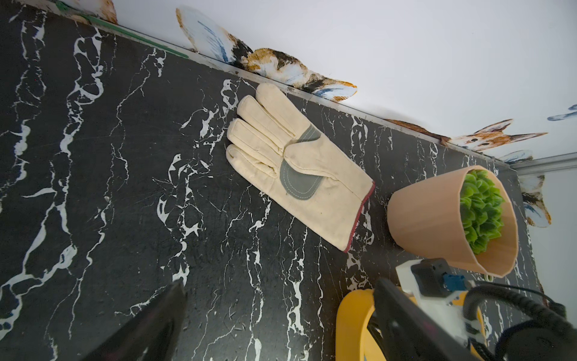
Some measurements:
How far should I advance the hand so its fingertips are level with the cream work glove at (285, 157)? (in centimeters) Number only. 21
